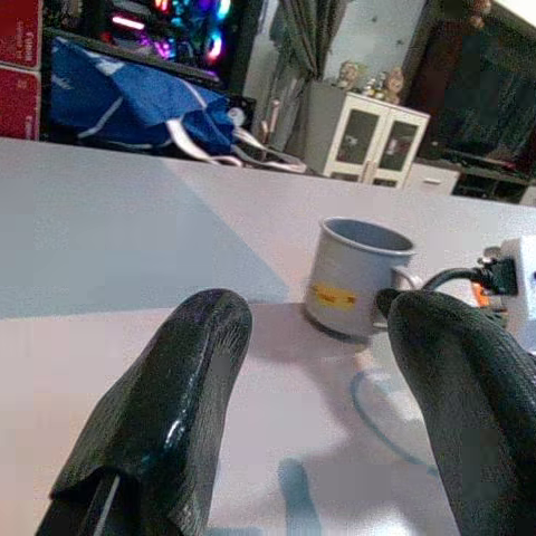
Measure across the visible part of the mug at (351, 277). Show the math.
Real span: about 6.8 cm
Edges: (313, 269), (400, 287)
Span in the image = sqrt((400 - 313)^2 + (287 - 269)^2) = 89 px
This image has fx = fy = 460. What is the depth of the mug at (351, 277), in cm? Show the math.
Distance = focal length * real span / span in the image = 460 * 6.8 / 89 = 35.1 cm
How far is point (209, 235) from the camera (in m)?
0.513
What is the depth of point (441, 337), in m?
0.082
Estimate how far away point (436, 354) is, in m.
0.084
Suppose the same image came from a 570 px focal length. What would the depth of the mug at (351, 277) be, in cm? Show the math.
Distance = focal length * real span / span in the image = 570 * 6.8 / 89 = 43.6 cm
